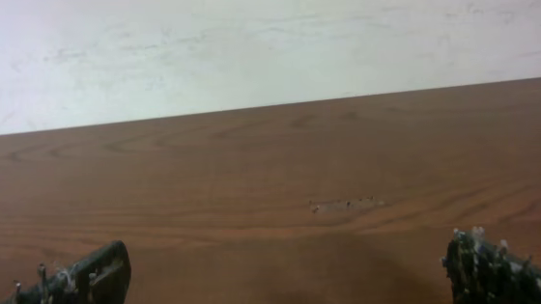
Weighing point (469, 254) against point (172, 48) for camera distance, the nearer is point (469, 254).
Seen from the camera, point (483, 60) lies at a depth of 55.9 centimetres.
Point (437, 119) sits 49.4 centimetres from the camera.
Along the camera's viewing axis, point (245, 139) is 52.0 centimetres out.
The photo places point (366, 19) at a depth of 53.5 centimetres.
